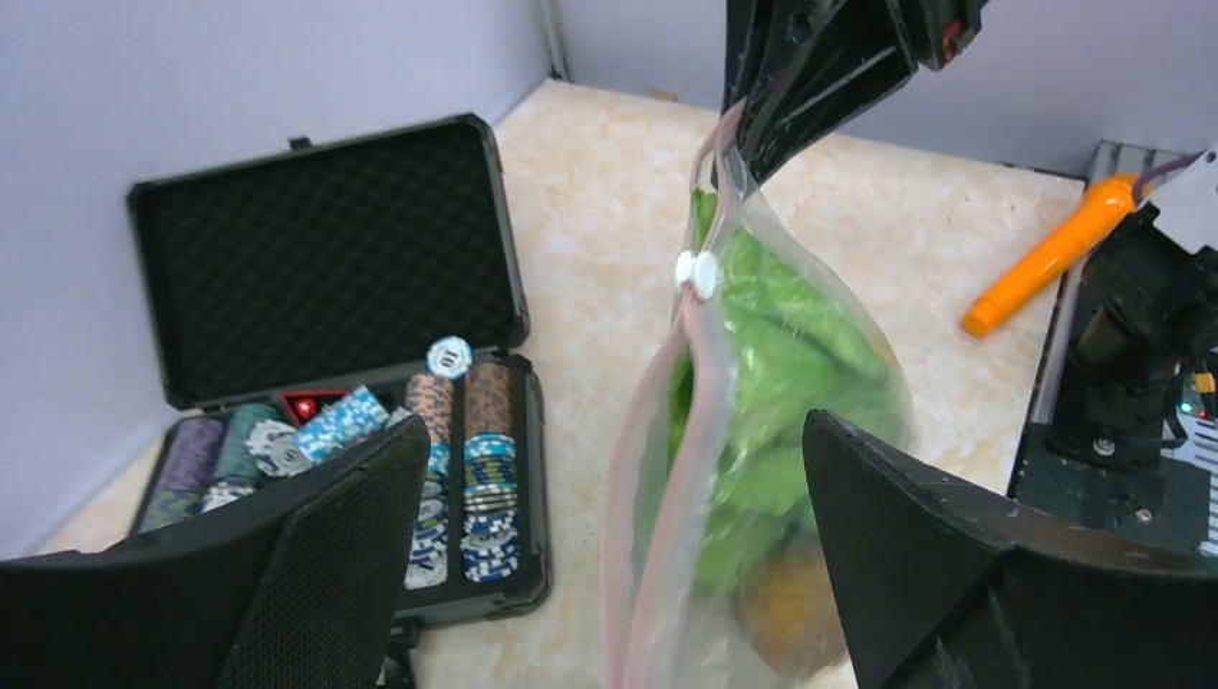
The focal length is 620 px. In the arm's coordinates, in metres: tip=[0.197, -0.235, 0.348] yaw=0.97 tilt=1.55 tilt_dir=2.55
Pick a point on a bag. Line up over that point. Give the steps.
Bag: pixel (695, 491)
Where the gripper would land: below the picture
Error right in the picture ≈ 0.016 m
Error up in the picture ≈ 0.000 m
Picture right, in the arm's axes = (cos(yaw), sin(yaw)) = (cos(0.97), sin(0.97)) = (0.565, 0.825)
Picture up, in the arm's axes = (-sin(yaw), cos(yaw)) = (-0.825, 0.565)
Move = error right × picture right + error up × picture up = 0.016 × (0.565, 0.825) + 0.000 × (-0.825, 0.565) = (0.009, 0.013) m
New position = tip + move = (0.197, -0.235) + (0.009, 0.013) = (0.206, -0.222) m
Length of the move = √(0.009² + 0.013²) = 0.016 m
Already lined up (within 0.02 m)? 0.016 < 0.02, so yes
